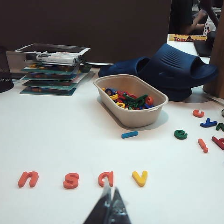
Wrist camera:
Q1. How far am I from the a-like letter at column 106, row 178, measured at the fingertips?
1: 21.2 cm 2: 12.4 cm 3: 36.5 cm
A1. 1

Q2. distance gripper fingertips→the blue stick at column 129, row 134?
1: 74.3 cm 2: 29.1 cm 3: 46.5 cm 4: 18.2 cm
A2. 2

